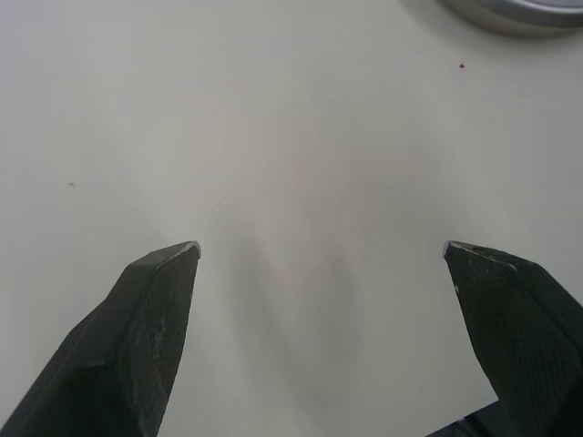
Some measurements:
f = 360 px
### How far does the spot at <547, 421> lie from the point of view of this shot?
6.2 cm

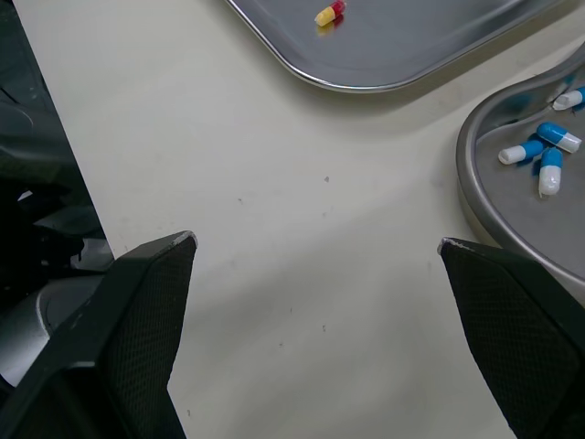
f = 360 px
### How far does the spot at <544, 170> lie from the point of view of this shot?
15.4 cm

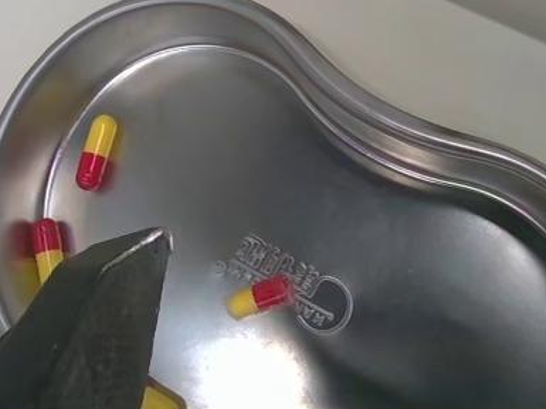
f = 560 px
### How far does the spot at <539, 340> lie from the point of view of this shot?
13.4 cm

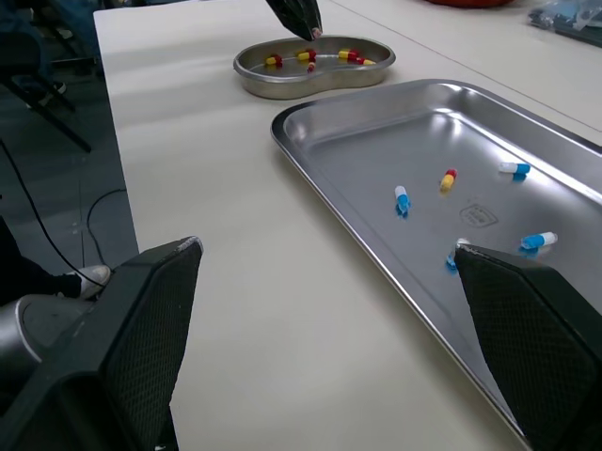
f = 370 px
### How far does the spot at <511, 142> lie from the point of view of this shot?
31.0 cm

